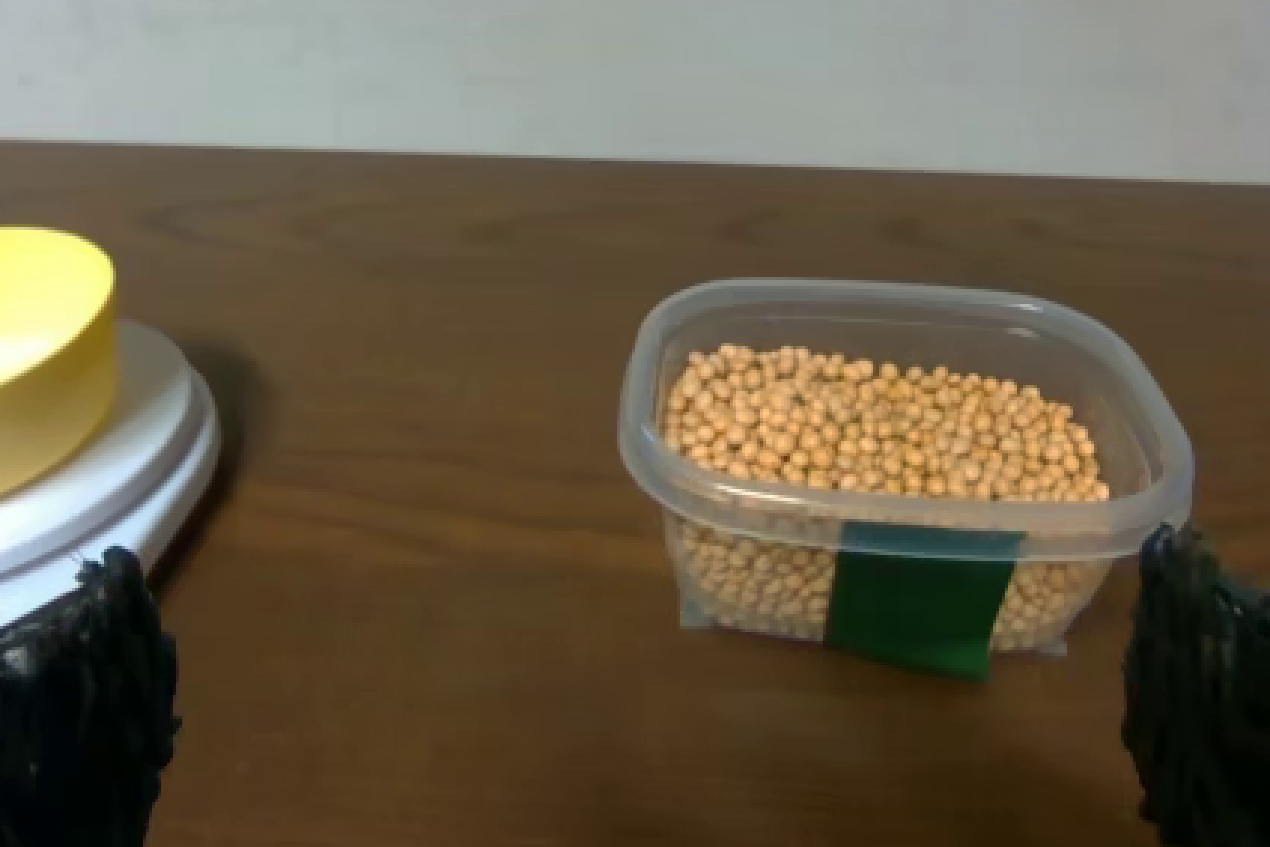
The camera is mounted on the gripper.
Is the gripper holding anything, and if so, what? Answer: No, it isn't holding anything.
Check whether the tub located at <907, 597> measures more than 100 mm from side to side. (yes/no) Answer: Yes
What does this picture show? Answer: A clear plastic container of small tan beads or beans with a green patch on its front sits on a brown wooden surface, with a yellow round container on a white base at the left and dark gripper fingers at the bottom corners.
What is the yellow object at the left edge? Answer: A round, open container
